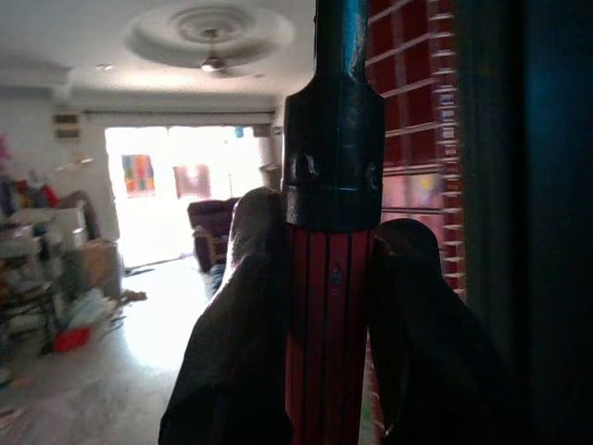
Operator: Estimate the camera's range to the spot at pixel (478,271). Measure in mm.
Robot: Approximately 471 mm.
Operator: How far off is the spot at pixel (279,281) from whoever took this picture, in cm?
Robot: Approximately 7.3 cm.
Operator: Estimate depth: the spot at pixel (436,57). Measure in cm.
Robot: Approximately 43.3 cm.
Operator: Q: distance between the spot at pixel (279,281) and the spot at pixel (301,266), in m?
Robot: Approximately 0.010 m.
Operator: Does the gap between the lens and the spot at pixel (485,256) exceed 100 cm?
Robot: No.
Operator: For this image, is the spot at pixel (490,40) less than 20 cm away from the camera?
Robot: No.
